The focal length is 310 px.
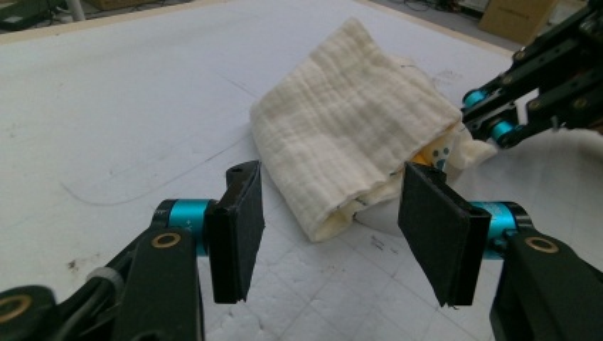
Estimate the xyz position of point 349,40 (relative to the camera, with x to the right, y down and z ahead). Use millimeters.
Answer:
(30, -84, 198)

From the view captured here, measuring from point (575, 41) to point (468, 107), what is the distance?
7.1 centimetres

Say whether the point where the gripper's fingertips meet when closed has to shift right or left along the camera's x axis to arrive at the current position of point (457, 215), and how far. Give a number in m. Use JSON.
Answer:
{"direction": "right", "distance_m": 0.027}

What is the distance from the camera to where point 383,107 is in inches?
6.78

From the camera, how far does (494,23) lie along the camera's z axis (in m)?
2.55

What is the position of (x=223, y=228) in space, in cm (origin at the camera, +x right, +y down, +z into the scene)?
(-1.8, 1.3, 7.2)

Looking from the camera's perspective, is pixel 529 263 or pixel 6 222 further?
pixel 6 222

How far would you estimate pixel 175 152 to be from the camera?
0.20 m

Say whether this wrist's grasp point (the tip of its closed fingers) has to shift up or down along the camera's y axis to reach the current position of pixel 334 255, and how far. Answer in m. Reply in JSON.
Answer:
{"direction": "down", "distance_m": 0.036}

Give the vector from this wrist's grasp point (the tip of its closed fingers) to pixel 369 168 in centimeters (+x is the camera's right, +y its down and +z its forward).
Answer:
(2.7, -0.9, 5.3)

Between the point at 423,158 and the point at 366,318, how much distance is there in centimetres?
8.8

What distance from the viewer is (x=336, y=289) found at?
0.481 ft

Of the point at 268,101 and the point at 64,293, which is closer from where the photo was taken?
the point at 64,293

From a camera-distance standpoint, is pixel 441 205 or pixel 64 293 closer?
pixel 441 205

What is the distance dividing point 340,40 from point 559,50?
0.481 ft

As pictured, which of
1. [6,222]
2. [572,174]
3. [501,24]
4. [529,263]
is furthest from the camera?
[501,24]

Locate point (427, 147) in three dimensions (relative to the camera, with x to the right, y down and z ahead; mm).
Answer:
(67, -13, 166)

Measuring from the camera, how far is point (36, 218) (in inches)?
5.95

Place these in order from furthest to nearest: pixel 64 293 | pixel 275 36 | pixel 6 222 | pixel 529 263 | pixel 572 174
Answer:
1. pixel 275 36
2. pixel 572 174
3. pixel 6 222
4. pixel 64 293
5. pixel 529 263

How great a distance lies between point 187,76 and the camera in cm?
26.3

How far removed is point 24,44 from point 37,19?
191.9 centimetres

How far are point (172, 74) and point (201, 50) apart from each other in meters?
0.05

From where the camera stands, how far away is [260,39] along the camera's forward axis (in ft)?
1.11

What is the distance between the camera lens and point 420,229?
0.299ft

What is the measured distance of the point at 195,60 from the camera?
11.23 inches

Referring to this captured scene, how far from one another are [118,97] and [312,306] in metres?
0.20

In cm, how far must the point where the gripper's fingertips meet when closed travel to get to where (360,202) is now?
5.3
